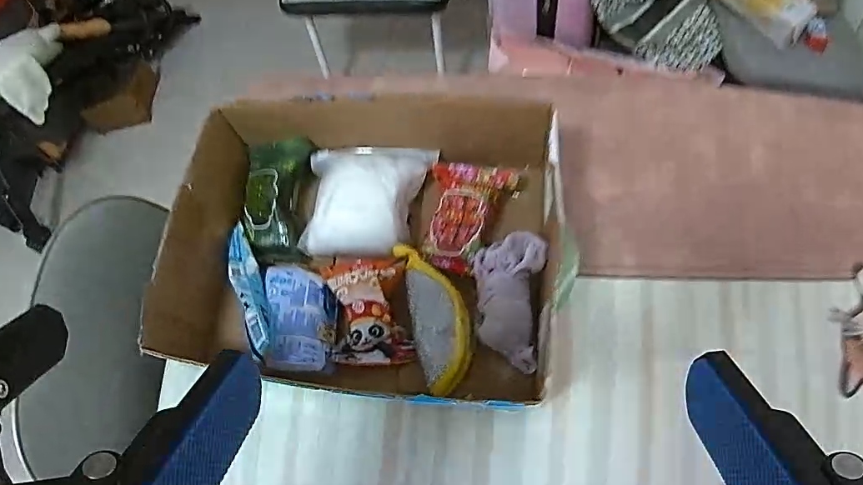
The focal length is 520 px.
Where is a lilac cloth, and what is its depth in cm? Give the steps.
Location: (509, 288)
Edge pixels: (500, 355), (513, 232)
Apparent size = √((513 − 500)² + (355 − 232)²) = 124 px
True size ≈ 10.4 cm
Depth = focal length × true size ÷ apparent size = 520 × 10.4 ÷ 124 = 43.6 cm
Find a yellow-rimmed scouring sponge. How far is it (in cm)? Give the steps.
Location: (440, 317)
Edge pixels: (411, 322), (467, 309)
Apparent size = √((467 − 411)² + (322 − 309)²) = 57 px
True size ≈ 4.9 cm
Depth = focal length × true size ÷ apparent size = 520 × 4.9 ÷ 57 = 44.7 cm
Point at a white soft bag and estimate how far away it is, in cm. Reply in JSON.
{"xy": [363, 198], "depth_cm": 46.2}
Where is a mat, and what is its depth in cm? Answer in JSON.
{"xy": [643, 392], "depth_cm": 42.2}
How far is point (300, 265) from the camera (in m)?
0.484
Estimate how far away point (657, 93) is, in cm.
56.2
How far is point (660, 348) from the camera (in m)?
0.438
